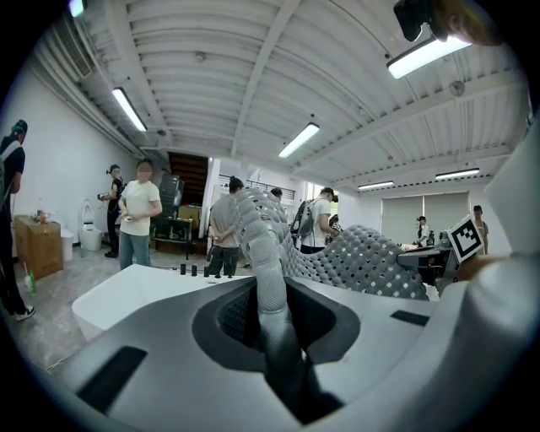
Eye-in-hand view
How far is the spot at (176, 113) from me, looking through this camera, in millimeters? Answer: 1663 millimeters
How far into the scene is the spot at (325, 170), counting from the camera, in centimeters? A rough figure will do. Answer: 364 centimeters
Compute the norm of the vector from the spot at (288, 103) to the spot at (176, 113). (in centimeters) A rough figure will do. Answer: 203 centimeters
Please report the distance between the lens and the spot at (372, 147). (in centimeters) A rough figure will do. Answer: 204 centimeters
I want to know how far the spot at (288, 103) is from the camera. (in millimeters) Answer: 1525 millimeters
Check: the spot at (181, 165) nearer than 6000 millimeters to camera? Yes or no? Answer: yes
